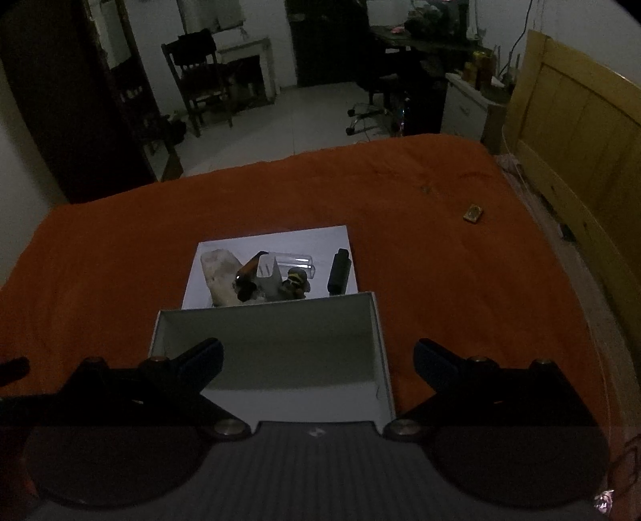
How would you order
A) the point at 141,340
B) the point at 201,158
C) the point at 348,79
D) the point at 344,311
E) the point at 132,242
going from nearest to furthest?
the point at 344,311 < the point at 141,340 < the point at 132,242 < the point at 201,158 < the point at 348,79

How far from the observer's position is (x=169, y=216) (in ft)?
2.753

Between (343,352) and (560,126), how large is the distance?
0.860 metres

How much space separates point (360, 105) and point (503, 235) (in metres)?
2.011

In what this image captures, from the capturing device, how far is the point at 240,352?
542 millimetres

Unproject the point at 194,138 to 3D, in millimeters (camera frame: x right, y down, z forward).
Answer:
(-1148, -1209, 2304)

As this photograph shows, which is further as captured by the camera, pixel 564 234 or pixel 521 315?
pixel 564 234

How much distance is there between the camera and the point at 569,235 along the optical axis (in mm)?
664

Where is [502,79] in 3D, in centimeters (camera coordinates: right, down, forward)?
(78.6, -85.1, 93.2)

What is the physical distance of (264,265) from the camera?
1.793 feet

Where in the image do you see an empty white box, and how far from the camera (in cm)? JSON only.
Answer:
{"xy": [280, 353], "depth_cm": 53.4}

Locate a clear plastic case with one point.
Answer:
[292, 261]

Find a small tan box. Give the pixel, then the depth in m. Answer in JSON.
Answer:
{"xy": [473, 213], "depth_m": 0.698}

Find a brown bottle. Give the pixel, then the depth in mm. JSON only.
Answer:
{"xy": [248, 275], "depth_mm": 547}

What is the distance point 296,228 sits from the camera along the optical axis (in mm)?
736

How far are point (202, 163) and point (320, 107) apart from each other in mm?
1122

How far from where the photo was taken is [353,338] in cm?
53.8

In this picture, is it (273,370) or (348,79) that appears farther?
(348,79)

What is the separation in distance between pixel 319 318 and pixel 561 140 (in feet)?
2.751

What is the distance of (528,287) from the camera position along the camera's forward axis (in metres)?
0.552

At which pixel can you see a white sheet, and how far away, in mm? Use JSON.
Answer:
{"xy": [320, 241], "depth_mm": 652}

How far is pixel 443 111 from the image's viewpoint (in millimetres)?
1199

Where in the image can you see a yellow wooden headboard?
(581, 132)
